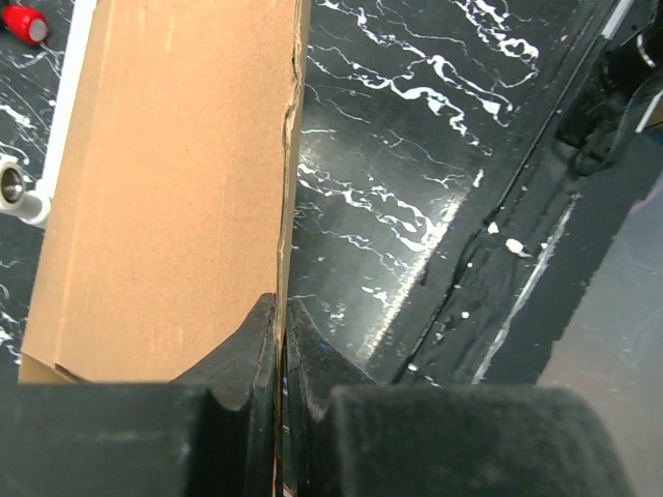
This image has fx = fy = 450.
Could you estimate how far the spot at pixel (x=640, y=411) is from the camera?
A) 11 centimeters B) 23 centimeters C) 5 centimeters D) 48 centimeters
D) 48 centimeters
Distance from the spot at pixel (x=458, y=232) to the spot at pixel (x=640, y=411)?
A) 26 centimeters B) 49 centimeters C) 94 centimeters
A) 26 centimeters
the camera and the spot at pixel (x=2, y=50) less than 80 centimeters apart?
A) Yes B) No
A) Yes
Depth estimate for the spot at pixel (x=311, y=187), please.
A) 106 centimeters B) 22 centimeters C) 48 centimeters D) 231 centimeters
C) 48 centimeters
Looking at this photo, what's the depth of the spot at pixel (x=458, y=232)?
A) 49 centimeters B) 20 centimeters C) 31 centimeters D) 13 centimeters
A) 49 centimeters
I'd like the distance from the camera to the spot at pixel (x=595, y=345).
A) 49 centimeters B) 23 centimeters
A) 49 centimeters
